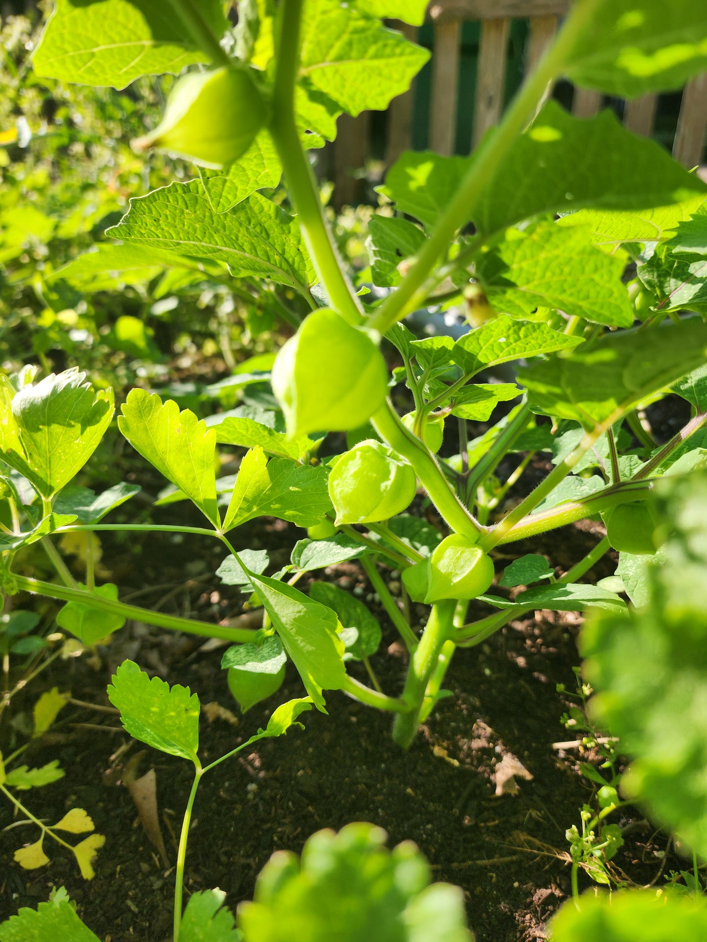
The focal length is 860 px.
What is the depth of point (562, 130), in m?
0.209
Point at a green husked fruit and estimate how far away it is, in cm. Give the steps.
Position in the image: (209, 118)
Edges: (136, 149), (259, 92)
Apparent size = √((259 - 136)² + (149 - 92)²) = 136 px
Physical size ≈ 3.2 cm
Distance = focal length × physical size / apparent size = 860 × 3.2 / 136 = 20.2 cm
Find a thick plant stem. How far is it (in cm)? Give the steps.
Position in the image: (134, 610)
Edges: (13, 580), (251, 641)
Apparent size = √((251 - 13)² + (641 - 580)²) = 246 px
Physical size ≈ 9.8 cm
Distance = focal length × physical size / apparent size = 860 × 9.8 / 246 = 34.3 cm
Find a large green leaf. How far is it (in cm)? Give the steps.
Position in the image: (220, 232)
Edges: (130, 208), (307, 255)
Apparent size = √((307 - 130)² + (255 - 208)²) = 183 px
Physical size ≈ 6.1 cm
Distance = focal length × physical size / apparent size = 860 × 6.1 / 183 = 28.7 cm
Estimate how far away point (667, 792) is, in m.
0.191
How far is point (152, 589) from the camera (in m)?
0.504
